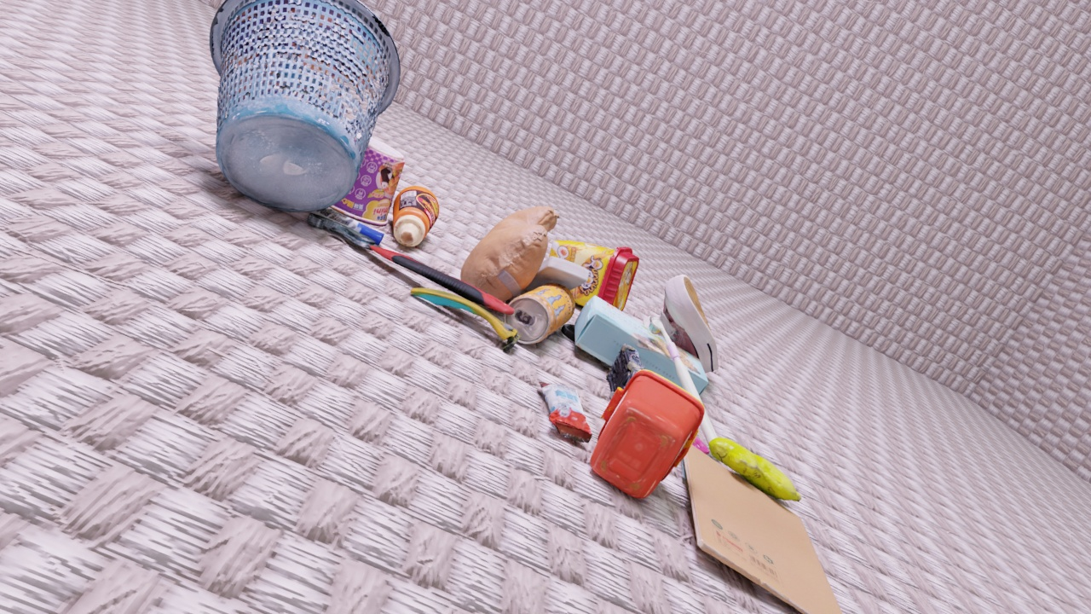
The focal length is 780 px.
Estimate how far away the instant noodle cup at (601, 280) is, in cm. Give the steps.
Edges: (549, 255), (636, 255)
Actual size ~ 13.7 cm
Size in the image = 636 - 549 = 87 px
Depth = focal length * actual size / size in the image = 780 * 13.7 / 87 = 122.8 cm
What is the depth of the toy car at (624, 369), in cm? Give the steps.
Edges: (637, 352), (607, 382)
Actual size ~ 4.9 cm
Size in the image = sqrt((637 - 607)**2 + (382 - 352)**2) = 42 px
Depth = focal length * actual size / size in the image = 780 * 4.9 / 42 = 91.0 cm
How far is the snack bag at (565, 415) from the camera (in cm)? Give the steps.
Edges: (541, 382), (589, 441)
Actual size ~ 7.2 cm
Size in the image = sqrt((589 - 541)**2 + (441 - 382)**2) = 76 px
Depth = focal length * actual size / size in the image = 780 * 7.2 / 76 = 73.9 cm
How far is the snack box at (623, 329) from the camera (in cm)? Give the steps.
Edges: (576, 318), (708, 384)
Actual size ~ 18.7 cm
Size in the image = sqrt((708 - 576)**2 + (384 - 318)**2) = 148 px
Depth = focal length * actual size / size in the image = 780 * 18.7 / 148 = 98.6 cm
